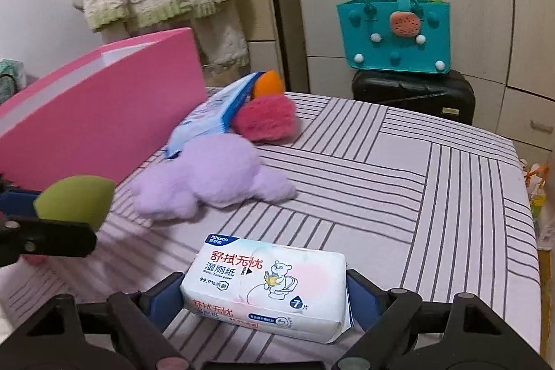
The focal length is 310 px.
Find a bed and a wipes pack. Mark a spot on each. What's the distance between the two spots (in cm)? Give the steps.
Bed: at (453, 185), depth ≈ 21.3 cm
Wipes pack: at (267, 293), depth ≈ 12.7 cm
Difference across the image ≈ 16.1 cm
Depth difference = 21.3 − 12.7 = 8.6 cm
Total distance = √(difference across the image² + depth difference²) = √(16.1² + 8.6²) = 18.3 cm
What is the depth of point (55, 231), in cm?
11.9
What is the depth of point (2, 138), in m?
0.160
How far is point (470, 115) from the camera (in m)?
0.651
